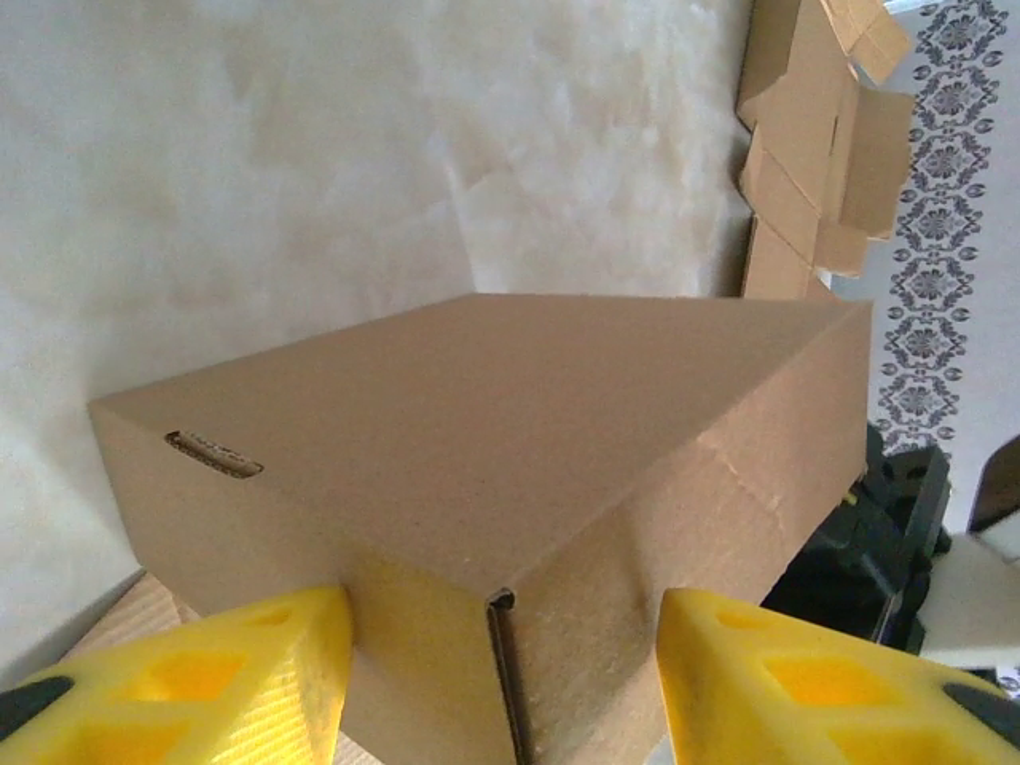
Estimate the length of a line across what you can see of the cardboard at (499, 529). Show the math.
Physical span ≈ 17.6 cm
Endpoints: (128, 529), (813, 529)
Apparent span = 813 - 128 = 685 px
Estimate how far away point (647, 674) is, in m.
0.095
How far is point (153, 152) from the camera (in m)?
0.172
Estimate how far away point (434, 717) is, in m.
0.085
